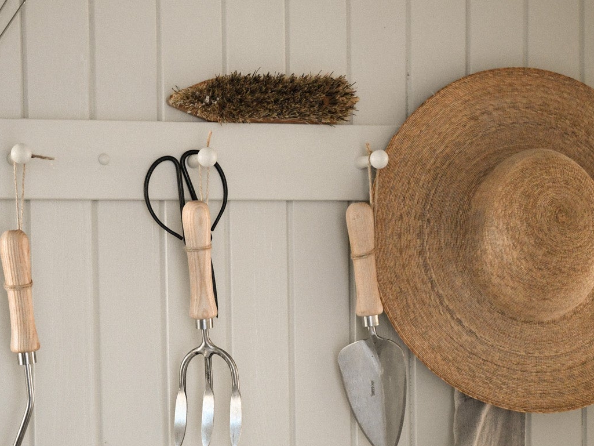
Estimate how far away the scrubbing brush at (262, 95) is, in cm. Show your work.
Edges: (168, 96), (358, 98)
Real span parallel to the image plane ≈ 30.3 cm
Apparent span = √((358 − 168)² + (98 − 96)²) = 190 px
Focal length ≈ 760 px
Depth = focal length × real span / apparent span = 760 × 30.3 / 190 = 121.2 cm
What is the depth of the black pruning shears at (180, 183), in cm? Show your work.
Edges: (162, 156), (214, 292)
Real span parallel to the image plane ≈ 22.9 cm
Apparent span = √((214 − 162)² + (292 − 156)²) = 146 px
Depth = focal length × real span / apparent span = 760 × 22.9 / 146 = 119.2 cm
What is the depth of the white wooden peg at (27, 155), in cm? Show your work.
Edges: (12, 163), (52, 156)
Real span parallel to the image plane ≈ 6.0 cm
Apparent span = √((52 − 12)² + (163 − 156)²) = 41 px
Depth = focal length × real span / apparent span = 760 × 6.0 / 41 = 111.2 cm
